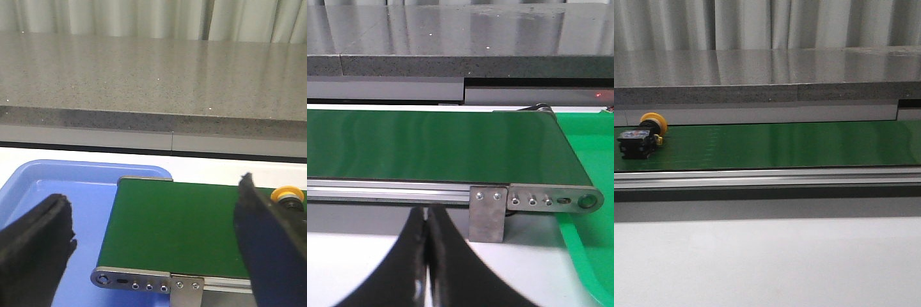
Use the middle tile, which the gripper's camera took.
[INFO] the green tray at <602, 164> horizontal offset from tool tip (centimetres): 23 right
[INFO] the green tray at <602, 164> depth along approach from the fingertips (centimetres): 29
